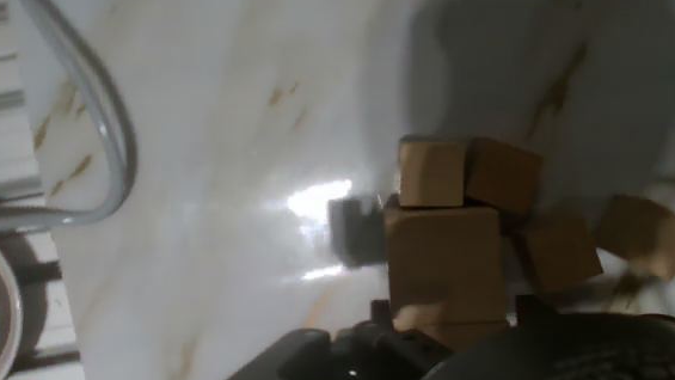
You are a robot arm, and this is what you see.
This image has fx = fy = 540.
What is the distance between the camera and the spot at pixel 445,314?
0.236 metres

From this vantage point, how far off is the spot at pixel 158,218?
0.290 metres

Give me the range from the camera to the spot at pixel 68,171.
0.293 metres

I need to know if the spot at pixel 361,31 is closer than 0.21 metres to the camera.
no

